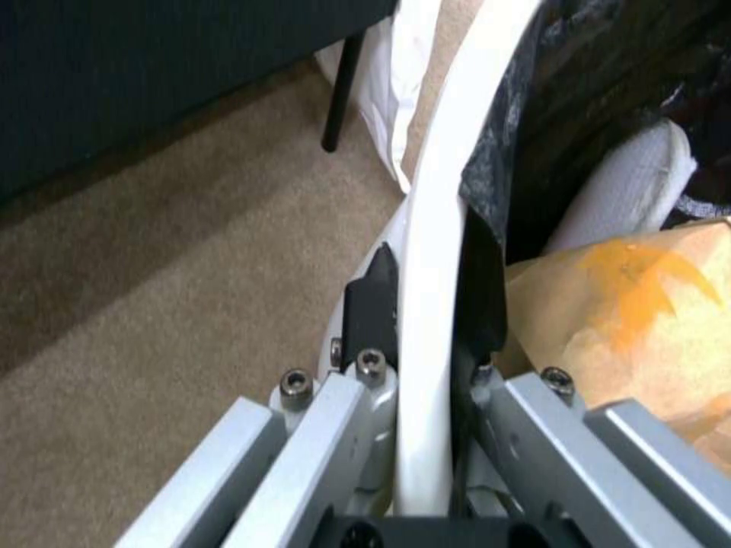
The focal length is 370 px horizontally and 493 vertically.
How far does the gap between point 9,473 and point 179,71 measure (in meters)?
0.333

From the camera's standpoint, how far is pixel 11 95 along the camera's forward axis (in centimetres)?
22.5

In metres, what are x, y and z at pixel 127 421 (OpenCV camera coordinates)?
(-0.259, 0.121, 0.401)

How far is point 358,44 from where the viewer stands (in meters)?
0.532

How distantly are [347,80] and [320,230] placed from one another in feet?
0.586

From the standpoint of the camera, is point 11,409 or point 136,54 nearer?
point 136,54

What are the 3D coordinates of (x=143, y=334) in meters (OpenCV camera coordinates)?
(-0.264, 0.055, 0.439)

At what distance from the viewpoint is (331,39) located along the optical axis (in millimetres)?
437

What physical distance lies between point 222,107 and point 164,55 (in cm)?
33.8

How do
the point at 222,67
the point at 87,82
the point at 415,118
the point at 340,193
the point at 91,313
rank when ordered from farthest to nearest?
1. the point at 415,118
2. the point at 340,193
3. the point at 91,313
4. the point at 222,67
5. the point at 87,82

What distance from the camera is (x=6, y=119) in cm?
23.0

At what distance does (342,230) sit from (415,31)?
0.239 meters

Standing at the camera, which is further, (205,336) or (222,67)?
(205,336)

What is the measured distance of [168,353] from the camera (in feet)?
1.446

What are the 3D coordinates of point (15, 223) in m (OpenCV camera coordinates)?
(-0.416, -0.045, 0.436)

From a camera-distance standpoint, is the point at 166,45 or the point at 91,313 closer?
the point at 166,45

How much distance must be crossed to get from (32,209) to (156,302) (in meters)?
0.171

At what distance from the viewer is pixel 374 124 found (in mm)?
660

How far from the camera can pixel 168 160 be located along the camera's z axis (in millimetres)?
538

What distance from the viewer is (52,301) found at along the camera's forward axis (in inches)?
16.54

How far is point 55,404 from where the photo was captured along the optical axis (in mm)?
385

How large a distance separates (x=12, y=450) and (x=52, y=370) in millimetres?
64

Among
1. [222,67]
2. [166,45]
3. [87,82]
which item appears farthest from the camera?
[222,67]
